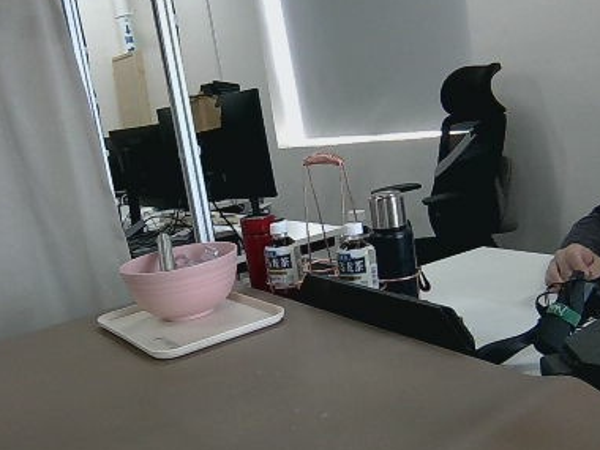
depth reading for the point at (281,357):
37.1 inches
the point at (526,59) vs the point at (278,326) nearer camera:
The point at (278,326)
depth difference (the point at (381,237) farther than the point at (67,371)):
6.6 inches
